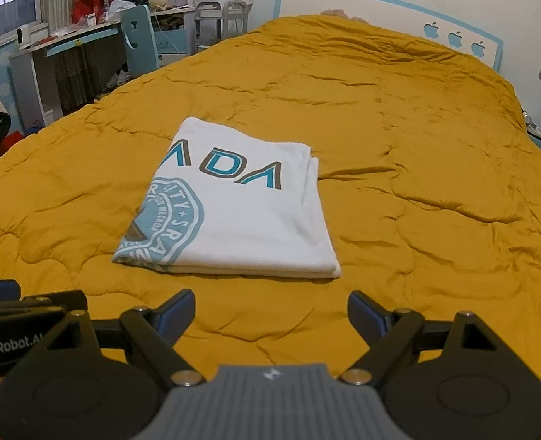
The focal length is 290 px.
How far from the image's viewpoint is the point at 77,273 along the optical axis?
31.7 cm

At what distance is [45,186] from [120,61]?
2.34 metres

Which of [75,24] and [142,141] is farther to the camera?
[75,24]

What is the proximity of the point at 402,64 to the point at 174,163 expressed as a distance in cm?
140.1

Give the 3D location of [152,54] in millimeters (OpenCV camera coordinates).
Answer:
(-548, -765, 1114)

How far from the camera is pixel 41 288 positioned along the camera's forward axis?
28.9 centimetres

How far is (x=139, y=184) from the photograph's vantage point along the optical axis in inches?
18.12

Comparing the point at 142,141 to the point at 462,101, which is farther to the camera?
the point at 462,101

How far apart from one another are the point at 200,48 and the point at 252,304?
1883 millimetres

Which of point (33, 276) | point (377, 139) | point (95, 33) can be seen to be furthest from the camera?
point (95, 33)

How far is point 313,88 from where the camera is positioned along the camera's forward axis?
2.810 ft

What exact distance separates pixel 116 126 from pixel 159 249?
418mm

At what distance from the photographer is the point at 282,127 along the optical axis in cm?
61.5

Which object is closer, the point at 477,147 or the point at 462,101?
the point at 477,147

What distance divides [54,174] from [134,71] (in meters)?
1.08

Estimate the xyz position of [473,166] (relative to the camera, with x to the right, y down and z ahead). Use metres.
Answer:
(0.486, -0.131, 0.570)

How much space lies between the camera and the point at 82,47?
5.883 ft

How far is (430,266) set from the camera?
37.3 cm

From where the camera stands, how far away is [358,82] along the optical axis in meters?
0.99

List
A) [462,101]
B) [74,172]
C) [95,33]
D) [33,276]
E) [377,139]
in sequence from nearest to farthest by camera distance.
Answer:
[33,276]
[74,172]
[377,139]
[462,101]
[95,33]

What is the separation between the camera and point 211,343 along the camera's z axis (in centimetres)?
28.1

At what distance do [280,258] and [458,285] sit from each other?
257 millimetres

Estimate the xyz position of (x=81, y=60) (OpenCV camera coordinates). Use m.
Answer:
(-1.641, -1.388, 1.855)
